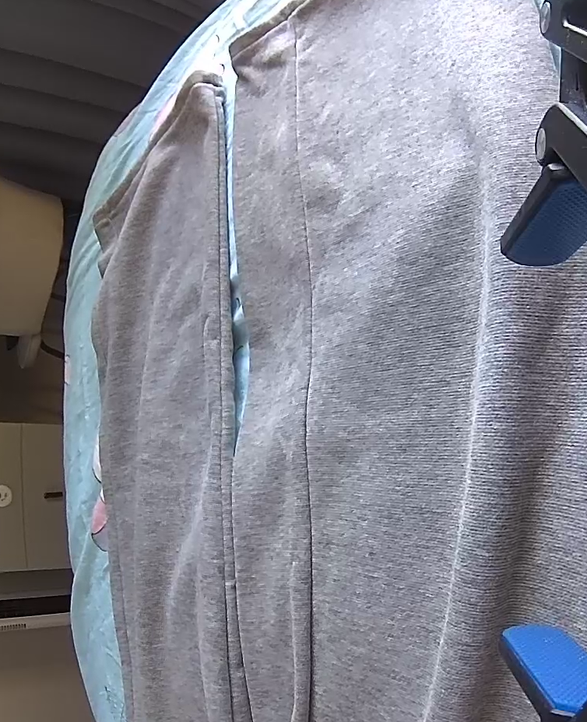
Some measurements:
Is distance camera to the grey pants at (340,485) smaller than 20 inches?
yes

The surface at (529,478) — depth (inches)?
Roughly 7.8 inches from the viewpoint.

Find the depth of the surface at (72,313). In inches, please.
I'd say 27.0 inches.

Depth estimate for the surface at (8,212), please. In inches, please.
Looks like 51.6 inches.

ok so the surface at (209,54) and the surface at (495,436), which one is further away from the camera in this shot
The surface at (209,54) is further away.

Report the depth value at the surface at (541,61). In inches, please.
I'd estimate 8.4 inches.

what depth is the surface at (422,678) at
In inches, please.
Around 8.9 inches.

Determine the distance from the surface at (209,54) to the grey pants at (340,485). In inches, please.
The distance is about 17.1 inches.

